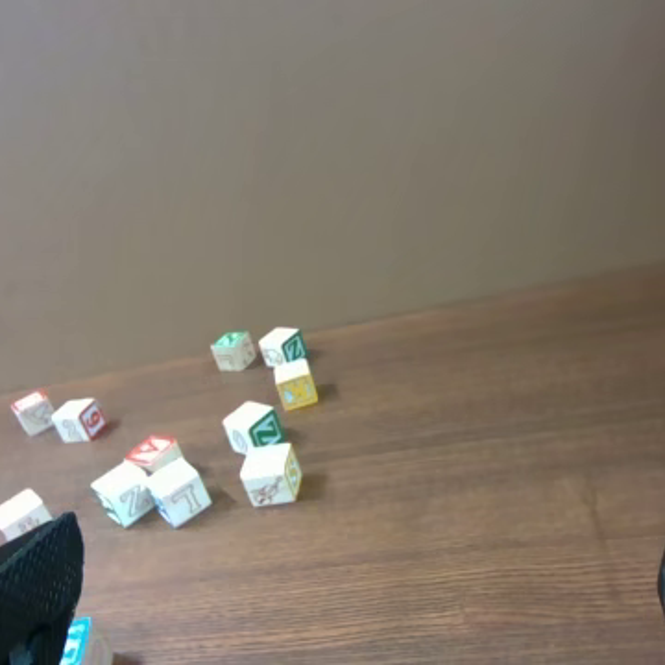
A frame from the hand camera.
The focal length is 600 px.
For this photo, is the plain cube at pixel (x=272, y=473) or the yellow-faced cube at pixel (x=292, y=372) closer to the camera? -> The plain cube.
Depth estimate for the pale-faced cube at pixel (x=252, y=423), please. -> 44.5 cm.
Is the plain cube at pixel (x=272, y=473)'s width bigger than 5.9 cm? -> Nope.
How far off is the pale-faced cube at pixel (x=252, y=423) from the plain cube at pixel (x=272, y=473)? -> 6.7 cm.
